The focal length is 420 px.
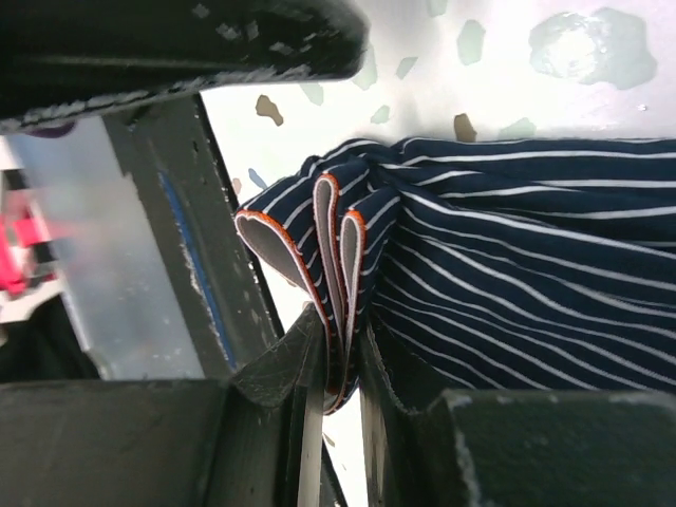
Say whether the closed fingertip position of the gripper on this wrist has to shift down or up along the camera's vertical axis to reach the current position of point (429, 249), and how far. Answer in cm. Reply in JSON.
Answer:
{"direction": "up", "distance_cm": 2.1}

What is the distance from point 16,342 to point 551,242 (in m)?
1.054

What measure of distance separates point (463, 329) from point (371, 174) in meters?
0.055

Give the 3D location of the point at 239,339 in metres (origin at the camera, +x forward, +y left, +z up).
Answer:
(0.252, 0.065, -0.048)

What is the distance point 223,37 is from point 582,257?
0.090 metres

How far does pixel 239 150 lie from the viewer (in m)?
0.200

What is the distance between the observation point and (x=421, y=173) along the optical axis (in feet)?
0.398

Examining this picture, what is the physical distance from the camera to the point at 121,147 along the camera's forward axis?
294mm

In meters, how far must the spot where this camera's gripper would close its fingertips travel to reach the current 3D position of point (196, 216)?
0.138

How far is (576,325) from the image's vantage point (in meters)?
0.104

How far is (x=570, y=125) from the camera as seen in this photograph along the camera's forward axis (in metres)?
0.098

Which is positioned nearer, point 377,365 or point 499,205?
point 377,365

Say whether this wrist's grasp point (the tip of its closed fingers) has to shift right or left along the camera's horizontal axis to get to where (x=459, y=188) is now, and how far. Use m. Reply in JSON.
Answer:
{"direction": "right", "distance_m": 0.033}

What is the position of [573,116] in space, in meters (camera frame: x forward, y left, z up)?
(0.097, -0.054, 0.034)

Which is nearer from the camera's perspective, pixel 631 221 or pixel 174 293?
pixel 631 221

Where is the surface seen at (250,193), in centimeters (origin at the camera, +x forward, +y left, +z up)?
(20.4, 4.7, 3.2)

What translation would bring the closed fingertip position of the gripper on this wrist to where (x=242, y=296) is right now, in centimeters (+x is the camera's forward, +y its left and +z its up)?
(8.6, 5.8, -0.3)

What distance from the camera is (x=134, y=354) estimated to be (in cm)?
43.3

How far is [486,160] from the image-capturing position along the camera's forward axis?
0.361 ft

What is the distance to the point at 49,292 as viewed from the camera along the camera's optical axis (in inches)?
35.46

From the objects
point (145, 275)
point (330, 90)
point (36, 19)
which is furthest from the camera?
point (145, 275)

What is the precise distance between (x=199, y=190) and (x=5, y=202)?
22.70 inches

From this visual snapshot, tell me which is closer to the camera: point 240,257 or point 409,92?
point 409,92

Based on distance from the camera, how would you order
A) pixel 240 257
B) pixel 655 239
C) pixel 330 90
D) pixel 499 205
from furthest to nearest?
pixel 240 257 → pixel 330 90 → pixel 499 205 → pixel 655 239

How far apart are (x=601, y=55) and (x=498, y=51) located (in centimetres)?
2.4

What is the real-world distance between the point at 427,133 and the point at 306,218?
4.6 cm

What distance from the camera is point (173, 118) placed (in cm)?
23.2
